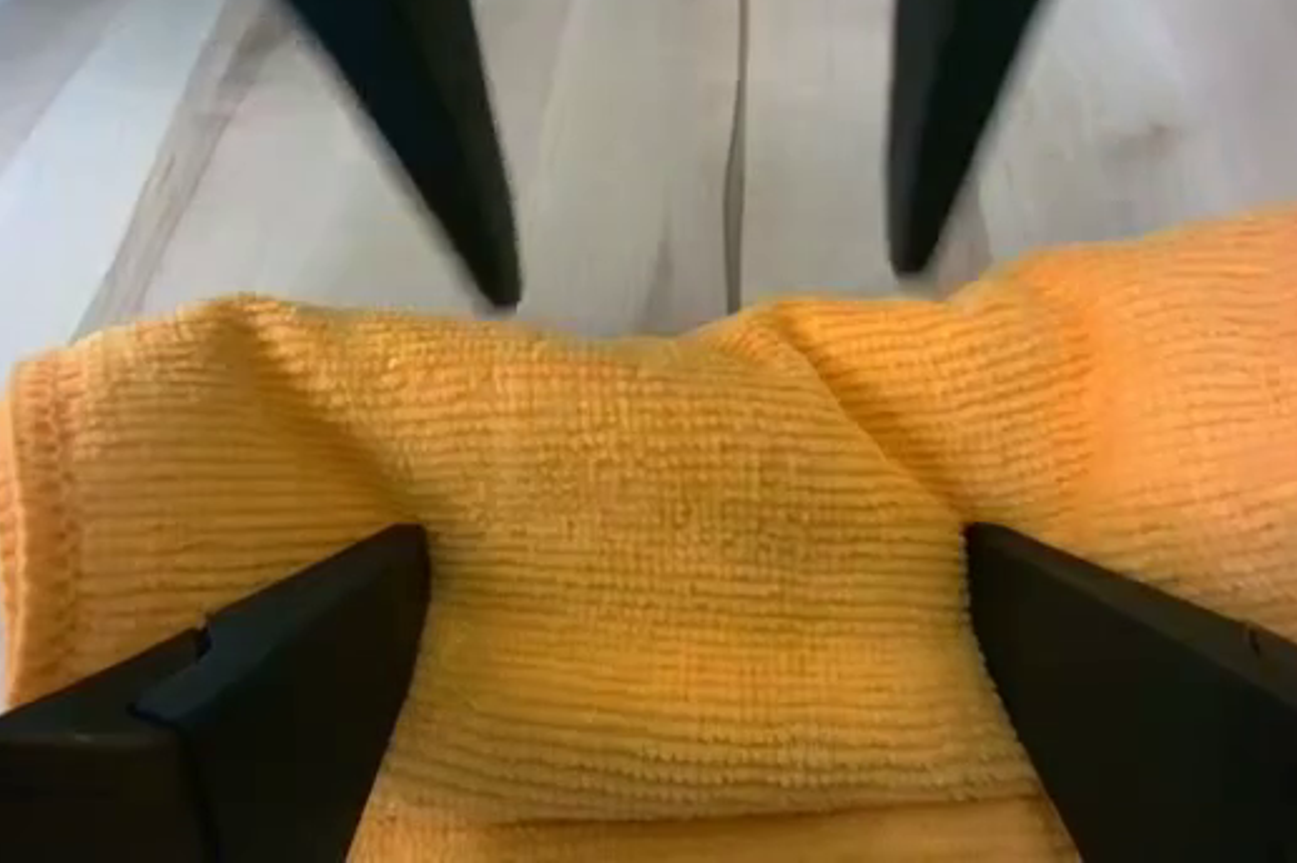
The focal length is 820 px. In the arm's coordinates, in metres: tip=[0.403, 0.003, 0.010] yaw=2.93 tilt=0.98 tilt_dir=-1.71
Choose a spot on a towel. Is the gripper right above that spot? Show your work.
Towel: pixel (703, 696)
Spot straight below the gripper: (699, 561)
Offset right in the image: about -0.001 m
Offset up in the image: about -0.021 m
Image right, in the arm's axes = (cos(yaw), sin(yaw)) = (cos(2.93), sin(2.93)) = (-0.978, 0.210)
Image up, in the arm's axes = (-sin(yaw), cos(yaw)) = (-0.210, -0.978)
Move = offset right * image right + offset up * image up = -0.001 * (-0.978, 0.210) + (-0.021) * (-0.210, -0.978) = (0.005, 0.020) m
Goal = tip + move = (0.403, 0.003) + (0.005, 0.020) = (0.408, 0.023) m
Length of the move = sqrt(0.005^2 + 0.020^2) = 0.021 m
Lined up (within 0.02 m)? 0.021 >= 0.02, so no
